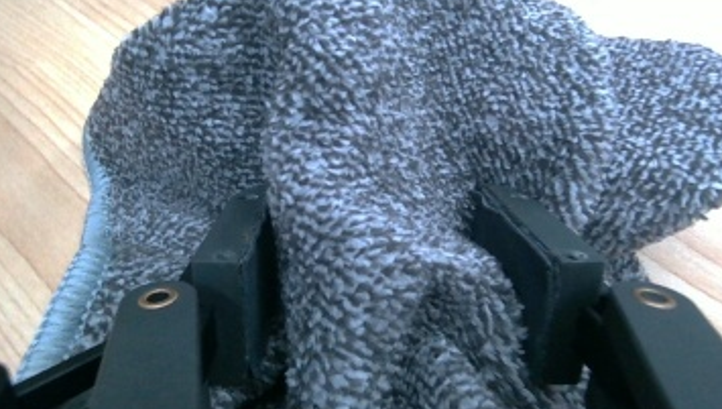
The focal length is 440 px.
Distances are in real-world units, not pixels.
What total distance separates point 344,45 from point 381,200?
28 mm

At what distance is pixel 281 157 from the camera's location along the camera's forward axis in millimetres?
77

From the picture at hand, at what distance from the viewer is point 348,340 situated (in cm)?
7.0

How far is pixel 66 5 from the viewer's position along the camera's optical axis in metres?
0.159

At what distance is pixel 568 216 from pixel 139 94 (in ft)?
0.295

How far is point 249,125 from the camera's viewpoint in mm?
88

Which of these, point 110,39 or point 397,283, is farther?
point 110,39

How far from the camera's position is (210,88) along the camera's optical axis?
86mm

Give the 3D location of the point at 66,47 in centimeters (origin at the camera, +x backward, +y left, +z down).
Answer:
(-14.7, 10.3, -5.4)

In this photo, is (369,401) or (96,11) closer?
(369,401)

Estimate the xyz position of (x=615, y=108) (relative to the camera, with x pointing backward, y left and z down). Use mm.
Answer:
(-90, -51, -19)

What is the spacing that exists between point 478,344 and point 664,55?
0.263 ft

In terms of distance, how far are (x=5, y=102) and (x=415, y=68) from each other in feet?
0.427

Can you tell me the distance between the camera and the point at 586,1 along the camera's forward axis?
0.630 feet

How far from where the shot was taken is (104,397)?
0.152ft

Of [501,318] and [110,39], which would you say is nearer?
[501,318]

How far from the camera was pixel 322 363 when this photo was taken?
2.78 inches

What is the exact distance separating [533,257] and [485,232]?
0.014 m

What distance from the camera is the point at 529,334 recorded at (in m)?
0.074

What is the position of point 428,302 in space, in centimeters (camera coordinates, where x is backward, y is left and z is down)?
(-7.7, -1.1, 1.7)

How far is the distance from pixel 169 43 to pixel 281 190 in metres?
0.039
